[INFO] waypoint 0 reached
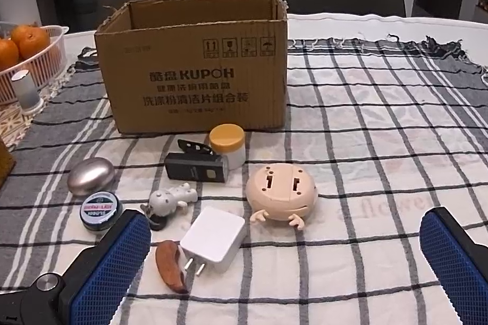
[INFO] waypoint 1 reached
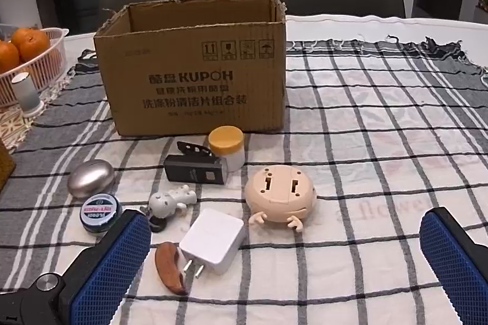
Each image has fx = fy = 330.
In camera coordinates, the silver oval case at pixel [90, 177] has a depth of 0.32 meters.
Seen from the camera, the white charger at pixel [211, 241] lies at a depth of 0.27 meters.
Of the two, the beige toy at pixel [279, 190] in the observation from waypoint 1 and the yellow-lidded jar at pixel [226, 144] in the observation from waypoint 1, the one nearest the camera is the beige toy.
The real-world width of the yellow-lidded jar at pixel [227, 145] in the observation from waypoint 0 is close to 0.04 meters.
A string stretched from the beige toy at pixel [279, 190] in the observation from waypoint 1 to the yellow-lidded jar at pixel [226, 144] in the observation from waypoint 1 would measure 0.09 meters.
